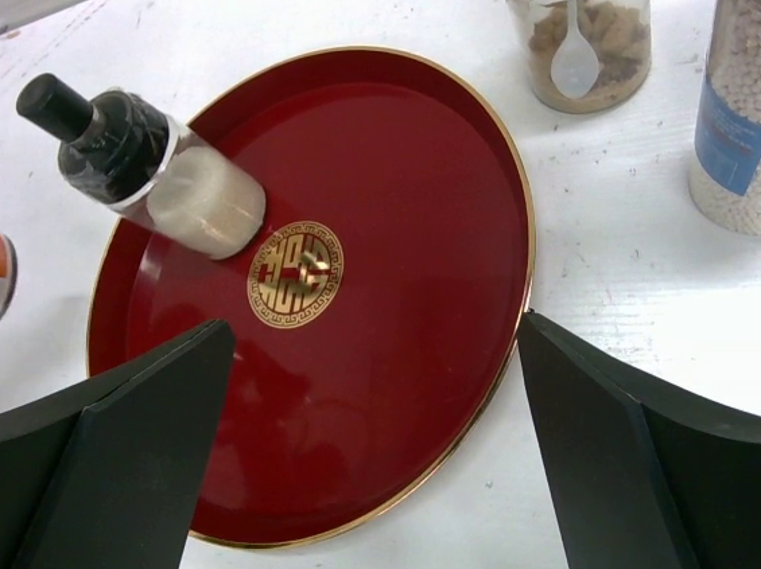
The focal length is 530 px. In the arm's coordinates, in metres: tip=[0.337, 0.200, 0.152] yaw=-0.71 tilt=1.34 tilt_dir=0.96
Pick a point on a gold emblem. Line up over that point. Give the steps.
Gold emblem: pixel (298, 268)
Spot straight below the gripper: (482, 395)
Offset right in the picture ≈ -0.114 m
Offset up in the picture ≈ 0.091 m
Picture right, in the arm's axes = (cos(yaw), sin(yaw)) = (cos(-0.71), sin(-0.71)) = (0.758, -0.652)
Picture up, in the arm's axes = (-sin(yaw), cos(yaw)) = (0.652, 0.758)
Move = offset right × picture right + offset up × picture up = -0.114 × (0.758, -0.652) + 0.091 × (0.652, 0.758) = (-0.027, 0.143) m
Target = tip + move = (0.337, 0.200) + (-0.027, 0.143) = (0.310, 0.343) m
Distance to move = √((-0.027)² + 0.143²) = 0.146 m
Already lined up (within 0.02 m)? 0.146 ≥ 0.02, so no
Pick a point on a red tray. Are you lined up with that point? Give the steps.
Red tray: pixel (372, 303)
Spot straight below the gripper: (482, 395)
Offset right in the picture ≈ -0.064 m
Offset up in the picture ≈ 0.060 m
Picture right, in the arm's axes = (cos(yaw), sin(yaw)) = (cos(-0.71), sin(-0.71)) = (0.758, -0.652)
Picture up, in the arm's axes = (-sin(yaw), cos(yaw)) = (0.652, 0.758)
Move = offset right × picture right + offset up × picture up = -0.064 × (0.758, -0.652) + 0.060 × (0.652, 0.758) = (-0.009, 0.087) m
Target = tip + move = (0.337, 0.200) + (-0.009, 0.087) = (0.328, 0.287) m
Distance to move = √((-0.009)² + 0.087²) = 0.087 m
Lined up (within 0.02 m)? 0.087 ≥ 0.02, so no
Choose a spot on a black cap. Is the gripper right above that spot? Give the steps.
Black cap: pixel (49, 104)
Spot straight below the gripper: (482, 395)
Offset right in the picture ≈ -0.157 m
Offset up in the picture ≈ 0.125 m
Picture right, in the arm's axes = (cos(yaw), sin(yaw)) = (cos(-0.71), sin(-0.71)) = (0.758, -0.652)
Picture up, in the arm's axes = (-sin(yaw), cos(yaw)) = (0.652, 0.758)
Move = offset right × picture right + offset up × picture up = -0.157 × (0.758, -0.652) + 0.125 × (0.652, 0.758) = (-0.038, 0.197) m
Target = tip + move = (0.337, 0.200) + (-0.038, 0.197) = (0.299, 0.397) m
Distance to move = √((-0.038)² + 0.197²) = 0.201 m
Lined up (within 0.02 m)? 0.201 ≥ 0.02, so no
